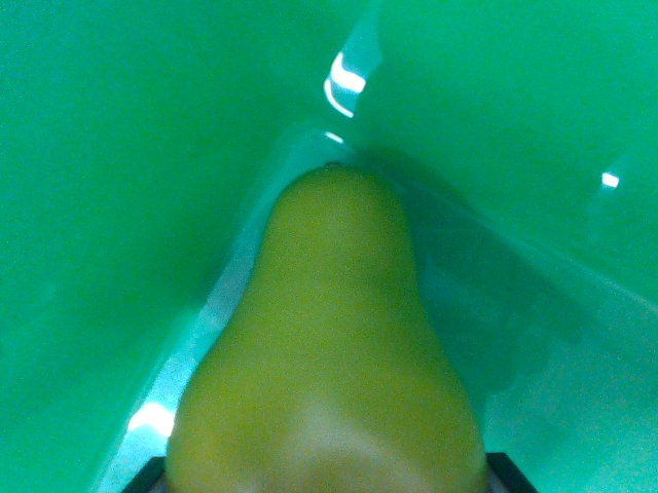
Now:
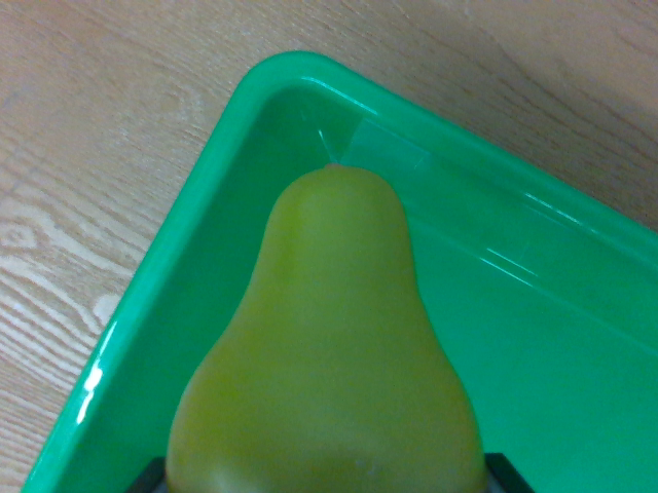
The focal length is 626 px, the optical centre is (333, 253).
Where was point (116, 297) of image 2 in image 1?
out of view
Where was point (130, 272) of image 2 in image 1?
out of view
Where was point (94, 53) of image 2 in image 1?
out of view
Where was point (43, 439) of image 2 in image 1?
out of view
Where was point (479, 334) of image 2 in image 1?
[613, 456]
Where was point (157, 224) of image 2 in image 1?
out of view
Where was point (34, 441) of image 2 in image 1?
out of view
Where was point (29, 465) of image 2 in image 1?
out of view
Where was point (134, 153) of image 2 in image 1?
out of view
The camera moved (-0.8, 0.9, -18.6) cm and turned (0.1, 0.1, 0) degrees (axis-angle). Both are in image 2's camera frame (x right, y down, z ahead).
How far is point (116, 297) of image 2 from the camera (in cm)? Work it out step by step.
Match in image 1: out of view, so can't triangulate
Estimated depth ≈ 36.6 cm
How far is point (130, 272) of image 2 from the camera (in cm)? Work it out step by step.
Match in image 1: out of view, so can't triangulate
Estimated depth ≈ 36.5 cm
